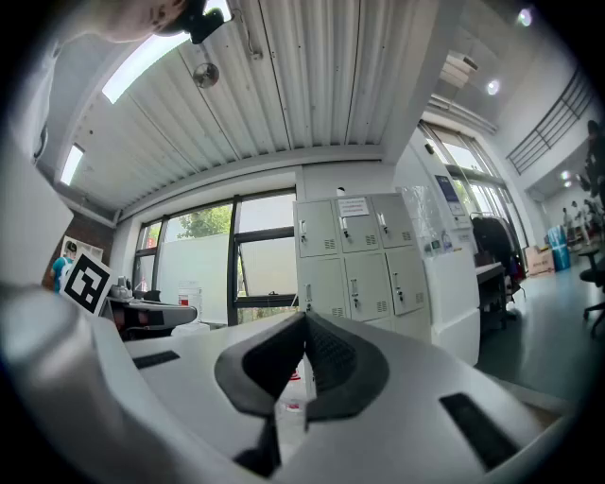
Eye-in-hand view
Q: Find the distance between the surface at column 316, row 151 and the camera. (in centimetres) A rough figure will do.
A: About 166cm.
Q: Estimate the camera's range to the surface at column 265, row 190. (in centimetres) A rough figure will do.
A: About 201cm.
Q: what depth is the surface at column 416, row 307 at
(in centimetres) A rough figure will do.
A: About 77cm.
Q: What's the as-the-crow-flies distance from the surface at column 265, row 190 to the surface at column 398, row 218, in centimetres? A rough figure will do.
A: About 176cm.
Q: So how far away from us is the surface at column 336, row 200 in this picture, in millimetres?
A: About 1054mm.
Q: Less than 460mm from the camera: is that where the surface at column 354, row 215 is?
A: No.
